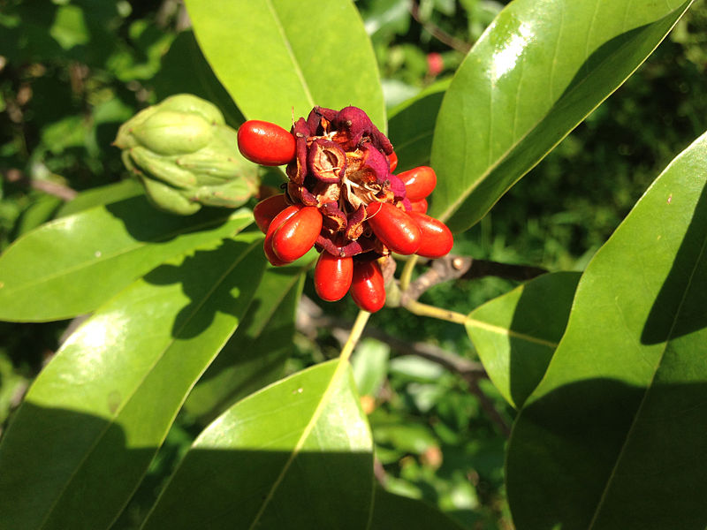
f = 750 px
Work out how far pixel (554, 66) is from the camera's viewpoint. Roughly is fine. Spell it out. Nineteen centimetres
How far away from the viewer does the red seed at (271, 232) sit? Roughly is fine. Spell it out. Sixteen centimetres
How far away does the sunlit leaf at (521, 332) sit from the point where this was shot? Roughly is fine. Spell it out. Twenty-one centimetres
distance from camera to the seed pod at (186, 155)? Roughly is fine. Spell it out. Twenty centimetres
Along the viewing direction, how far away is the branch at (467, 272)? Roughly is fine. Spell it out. Twenty-two centimetres
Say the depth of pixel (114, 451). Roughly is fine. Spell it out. Twenty centimetres
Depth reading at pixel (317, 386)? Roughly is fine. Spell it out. Twenty-one centimetres
